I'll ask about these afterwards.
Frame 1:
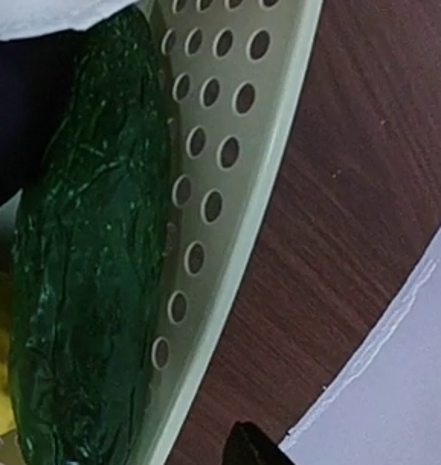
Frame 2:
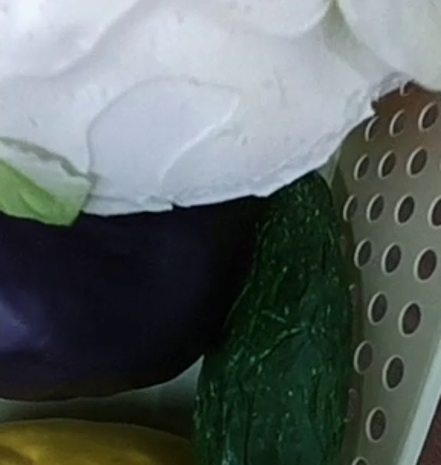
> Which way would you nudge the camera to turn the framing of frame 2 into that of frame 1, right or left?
right
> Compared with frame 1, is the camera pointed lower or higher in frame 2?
higher
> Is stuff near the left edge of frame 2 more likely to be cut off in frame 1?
yes
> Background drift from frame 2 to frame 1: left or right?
left
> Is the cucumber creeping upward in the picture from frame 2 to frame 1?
yes
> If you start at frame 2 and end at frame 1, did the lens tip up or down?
down
